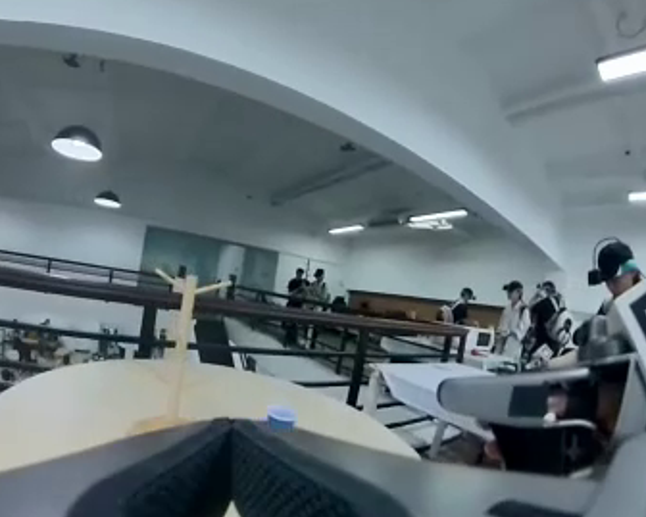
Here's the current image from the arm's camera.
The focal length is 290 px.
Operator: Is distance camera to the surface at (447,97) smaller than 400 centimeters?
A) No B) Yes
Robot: B) Yes
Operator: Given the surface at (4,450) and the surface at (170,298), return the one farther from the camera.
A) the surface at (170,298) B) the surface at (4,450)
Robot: A) the surface at (170,298)
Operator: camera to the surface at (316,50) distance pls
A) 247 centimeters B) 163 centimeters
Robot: B) 163 centimeters
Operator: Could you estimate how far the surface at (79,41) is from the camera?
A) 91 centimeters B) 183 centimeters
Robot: A) 91 centimeters
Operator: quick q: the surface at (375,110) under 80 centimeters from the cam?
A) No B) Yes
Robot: A) No
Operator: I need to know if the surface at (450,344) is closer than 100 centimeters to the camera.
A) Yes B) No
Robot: B) No
